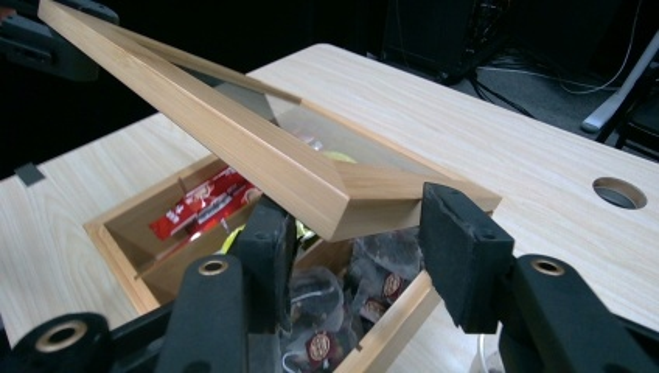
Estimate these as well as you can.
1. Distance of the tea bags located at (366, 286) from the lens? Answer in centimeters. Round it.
26 cm.
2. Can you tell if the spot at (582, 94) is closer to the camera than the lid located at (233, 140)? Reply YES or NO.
NO
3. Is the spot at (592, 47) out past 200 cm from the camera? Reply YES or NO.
NO
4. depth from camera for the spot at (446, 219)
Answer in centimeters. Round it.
8 cm.
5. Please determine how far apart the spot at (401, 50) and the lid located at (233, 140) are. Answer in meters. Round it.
Close to 1.93 m.
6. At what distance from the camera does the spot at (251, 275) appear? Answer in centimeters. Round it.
Looks like 7 cm.
